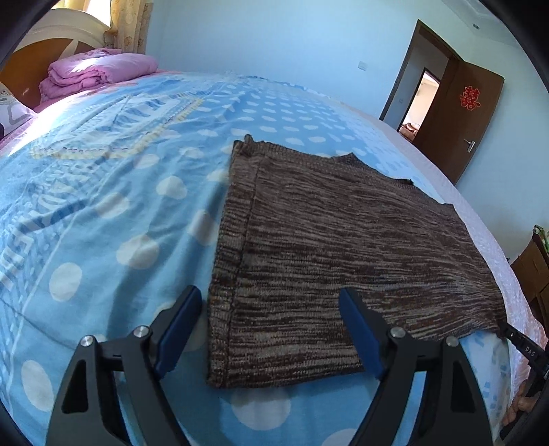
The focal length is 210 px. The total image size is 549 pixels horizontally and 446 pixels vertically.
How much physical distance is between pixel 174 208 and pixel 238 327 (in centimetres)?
10.2

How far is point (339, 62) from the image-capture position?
1.471m

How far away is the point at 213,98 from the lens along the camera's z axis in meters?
0.400

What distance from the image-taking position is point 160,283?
4.22 inches

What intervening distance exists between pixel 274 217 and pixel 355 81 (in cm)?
230.6

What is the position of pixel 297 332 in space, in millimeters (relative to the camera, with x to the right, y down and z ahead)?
(17, 55, 109)

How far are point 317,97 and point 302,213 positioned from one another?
39.16 inches

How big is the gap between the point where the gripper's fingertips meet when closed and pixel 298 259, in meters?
0.028

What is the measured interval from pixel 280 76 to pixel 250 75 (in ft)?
0.938

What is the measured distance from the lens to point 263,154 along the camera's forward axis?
0.212 metres

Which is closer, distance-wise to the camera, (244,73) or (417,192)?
(417,192)

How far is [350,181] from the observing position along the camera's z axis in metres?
0.240

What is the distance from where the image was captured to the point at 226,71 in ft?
5.101

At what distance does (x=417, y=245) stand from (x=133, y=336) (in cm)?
24.7

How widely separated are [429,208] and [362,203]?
16.3 centimetres

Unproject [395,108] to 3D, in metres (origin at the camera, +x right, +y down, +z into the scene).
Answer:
(2.483, -2.453, 2.999)

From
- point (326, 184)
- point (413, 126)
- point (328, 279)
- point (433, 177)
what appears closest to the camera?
point (328, 279)

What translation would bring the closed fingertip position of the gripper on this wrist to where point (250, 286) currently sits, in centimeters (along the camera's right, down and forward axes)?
(-1.0, -0.4, -1.0)

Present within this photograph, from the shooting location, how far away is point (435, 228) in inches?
8.98

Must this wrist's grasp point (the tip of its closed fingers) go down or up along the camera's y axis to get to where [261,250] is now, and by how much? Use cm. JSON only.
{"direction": "up", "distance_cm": 2.5}

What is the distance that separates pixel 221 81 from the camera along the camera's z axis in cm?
60.9

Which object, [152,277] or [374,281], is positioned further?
[374,281]

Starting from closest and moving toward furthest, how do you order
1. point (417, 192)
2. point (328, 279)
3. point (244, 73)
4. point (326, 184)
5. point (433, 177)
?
1. point (328, 279)
2. point (326, 184)
3. point (417, 192)
4. point (433, 177)
5. point (244, 73)

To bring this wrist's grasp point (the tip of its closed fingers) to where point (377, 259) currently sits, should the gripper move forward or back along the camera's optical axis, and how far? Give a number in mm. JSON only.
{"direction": "forward", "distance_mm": 25}

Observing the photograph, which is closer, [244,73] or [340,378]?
[340,378]

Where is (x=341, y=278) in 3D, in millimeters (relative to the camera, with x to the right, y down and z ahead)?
(52, 31, 138)

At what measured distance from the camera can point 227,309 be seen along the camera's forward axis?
0.352 feet
